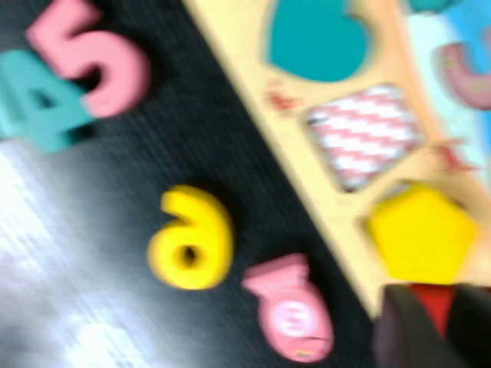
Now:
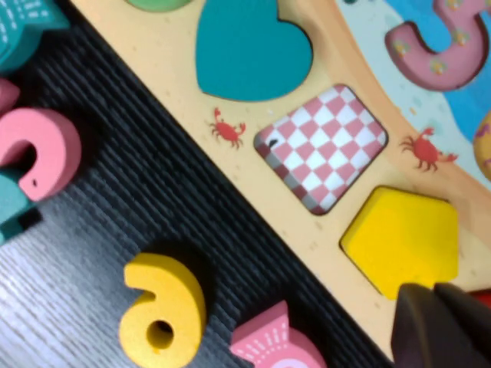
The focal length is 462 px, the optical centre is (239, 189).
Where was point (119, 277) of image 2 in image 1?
[156, 203]
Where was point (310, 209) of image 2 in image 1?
[338, 185]
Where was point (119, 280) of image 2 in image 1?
[155, 205]
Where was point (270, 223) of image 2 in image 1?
[301, 187]
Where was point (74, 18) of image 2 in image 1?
out of view
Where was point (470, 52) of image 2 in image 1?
out of view
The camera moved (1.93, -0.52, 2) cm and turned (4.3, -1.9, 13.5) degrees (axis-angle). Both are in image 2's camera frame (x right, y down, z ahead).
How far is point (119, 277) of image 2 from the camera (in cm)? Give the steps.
Same point in image 1: (156, 203)
Lens distortion: small
Without the rotation = (156, 203) rotated by (-4.3, 1.9, -13.5) degrees = (181, 255)
Shift in x = 181 − 119 = 62 px
Pixels from centre = 181 − 239 = -58 px
Depth = (focal length × move right − pixels from centre × move ahead) ÷ shift = (462 × 1.93 − (-58) × 2) ÷ 62 = (891.66 − (-116)) ÷ 62 = 1007.66 ÷ 62 = 16.3 cm
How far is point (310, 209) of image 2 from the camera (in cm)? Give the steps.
Same point in image 1: (338, 185)
Lens distortion: small
Without the rotation = (338, 185) rotated by (-4.3, 1.9, -13.5) degrees = (354, 194)
Shift in x = 354 − 310 = 44 px
Pixels from centre = 354 − 239 = 115 px
Depth = (focal length × move right − pixels from centre × move ahead) ÷ shift = (462 × 1.93 − 115 × 2) ÷ 44 = (891.66 − 230) ÷ 44 = 661.66 ÷ 44 = 15.0 cm
